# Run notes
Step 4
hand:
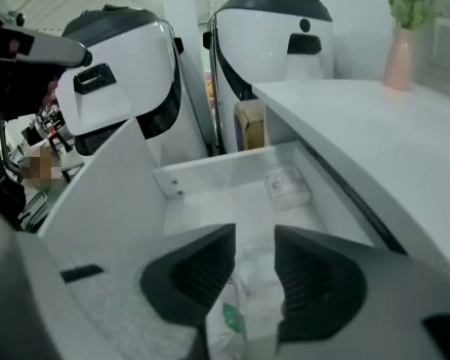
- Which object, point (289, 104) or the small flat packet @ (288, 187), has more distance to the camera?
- The small flat packet @ (288, 187).
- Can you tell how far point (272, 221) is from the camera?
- 26.4cm.
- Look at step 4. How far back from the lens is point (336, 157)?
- 8.4cm.
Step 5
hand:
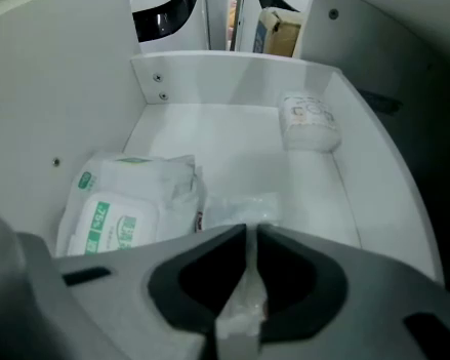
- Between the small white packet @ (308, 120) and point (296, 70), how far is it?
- 7.8cm.
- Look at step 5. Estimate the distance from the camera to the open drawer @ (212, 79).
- 18.6cm.
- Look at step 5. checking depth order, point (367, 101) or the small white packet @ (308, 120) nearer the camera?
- The small white packet @ (308, 120).
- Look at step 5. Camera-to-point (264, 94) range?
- 19.8cm.
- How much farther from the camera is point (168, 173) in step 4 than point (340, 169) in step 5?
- 13.9cm.
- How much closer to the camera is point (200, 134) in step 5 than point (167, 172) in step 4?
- 9.7cm.
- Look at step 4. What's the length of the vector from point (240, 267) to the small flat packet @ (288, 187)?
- 14.8cm.
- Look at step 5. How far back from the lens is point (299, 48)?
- 14.7cm.
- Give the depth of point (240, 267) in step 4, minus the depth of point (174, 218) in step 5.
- 10.1cm.
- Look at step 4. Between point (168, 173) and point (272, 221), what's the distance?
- 21.2cm.
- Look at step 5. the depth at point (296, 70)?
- 15.7cm.
